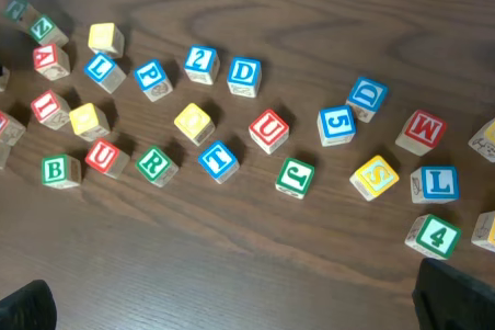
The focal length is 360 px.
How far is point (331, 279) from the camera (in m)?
0.35
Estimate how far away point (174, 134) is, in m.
0.41
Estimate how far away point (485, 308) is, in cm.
6.9
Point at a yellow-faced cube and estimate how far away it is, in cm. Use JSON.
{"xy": [373, 178], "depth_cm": 33.2}
